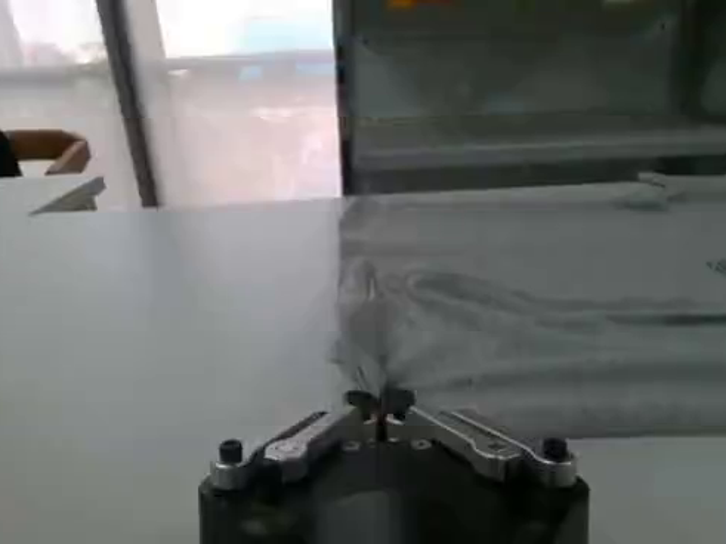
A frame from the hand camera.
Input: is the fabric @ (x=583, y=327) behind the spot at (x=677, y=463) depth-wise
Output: yes
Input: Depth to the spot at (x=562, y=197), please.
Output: The spot at (x=562, y=197) sits about 491 mm away.
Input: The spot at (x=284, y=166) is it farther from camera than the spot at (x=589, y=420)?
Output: yes
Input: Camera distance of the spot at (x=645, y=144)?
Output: About 1051 mm from the camera.
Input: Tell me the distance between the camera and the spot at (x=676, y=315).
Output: Roughly 276 mm.
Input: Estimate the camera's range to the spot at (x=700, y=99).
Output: 1307 mm or so.
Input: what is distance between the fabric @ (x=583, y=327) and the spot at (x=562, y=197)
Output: About 260 mm.
